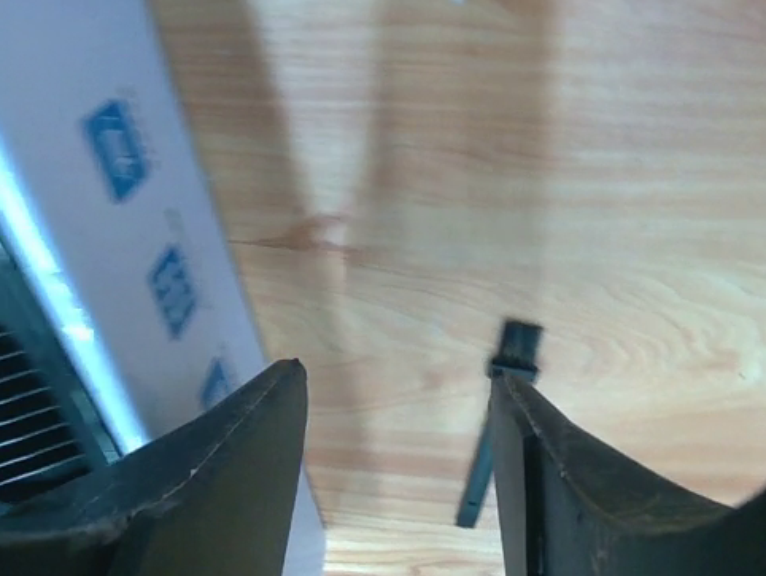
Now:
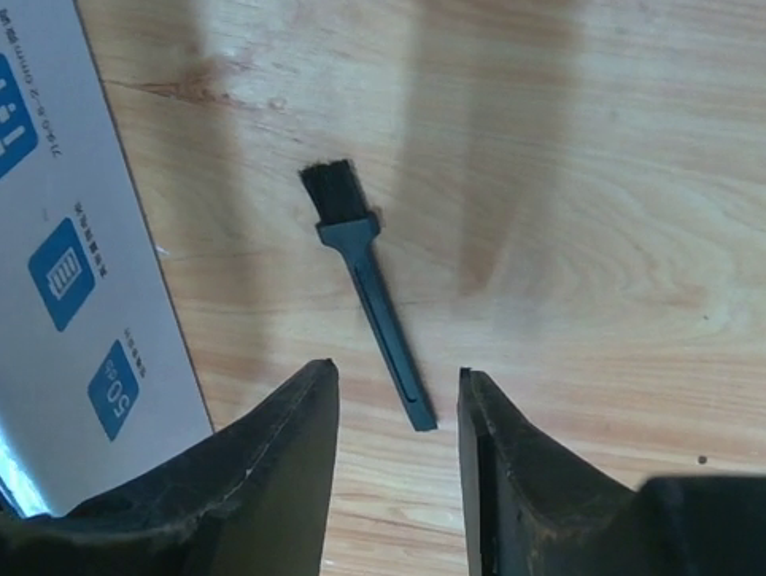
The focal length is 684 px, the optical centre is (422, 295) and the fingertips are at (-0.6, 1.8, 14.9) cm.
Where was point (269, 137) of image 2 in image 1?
[363, 270]
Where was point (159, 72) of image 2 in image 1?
[274, 230]
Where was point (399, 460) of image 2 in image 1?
[485, 527]
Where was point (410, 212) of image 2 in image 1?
[481, 316]
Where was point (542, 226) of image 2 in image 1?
[594, 317]
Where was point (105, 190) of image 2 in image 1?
[236, 327]
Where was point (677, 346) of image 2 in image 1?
[720, 402]
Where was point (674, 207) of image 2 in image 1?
[701, 290]
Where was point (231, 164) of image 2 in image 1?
[332, 294]
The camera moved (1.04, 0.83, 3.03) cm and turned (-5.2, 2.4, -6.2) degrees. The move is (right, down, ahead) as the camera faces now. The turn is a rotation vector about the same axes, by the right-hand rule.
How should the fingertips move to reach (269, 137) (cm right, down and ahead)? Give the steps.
In image 1: (363, 270)
Lens distortion: small
With the camera's turn undone = (363, 270) rotated by (5.2, -2.4, 6.2) degrees = (340, 199)
Shift in x = 340 - 269 = 71 px
Pixels from centre = 340 - 422 = -82 px
Depth = (focal length * move right - pixels from centre * move ahead) / shift = (684 * 1.04 - (-82) * 3.03) / 71 = (711.36 - (-248.46)) / 71 = 959.82 / 71 = 13.5 cm
Right of the camera = (x - centre x) * depth / focal length = (269 - 422) * 13.5 / 684 = -3.0 cm
Down from the camera = (y - centre y) * depth / focal length = (137 - 295) * 13.5 / 684 = -3.1 cm
From the fingertips = (right, down, depth) - fingertips = (-3.0, -3.1, 13.5) - (-0.6, 1.8, 14.9) = (-2.4, -4.9, -1.4) cm
Between the fingers? no
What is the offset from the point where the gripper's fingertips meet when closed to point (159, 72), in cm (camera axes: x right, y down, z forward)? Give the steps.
In image 1: (274, 230)
Lens distortion: small
With the camera's turn undone = (274, 230) rotated by (5.2, -2.4, 6.2) degrees = (253, 148)
Shift in x = 253 - 159 = 94 px
Pixels from centre = 253 - 422 = -169 px
Depth = (focal length * move right - pixels from centre * move ahead) / shift = (684 * 1.04 - (-169) * 3.03) / 94 = (711.36 - (-512.07)) / 94 = 1223.43 / 94 = 13.0 cm
Right of the camera = (x - centre x) * depth / focal length = (159 - 422) * 13.0 / 684 = -5.0 cm
Down from the camera = (y - centre y) * depth / focal length = (72 - 295) * 13.0 / 684 = -4.2 cm
From the fingertips = (right, down, depth) - fingertips = (-5.0, -4.2, 13.0) - (-0.6, 1.8, 14.9) = (-4.4, -6.0, -1.9) cm
Between the fingers? no
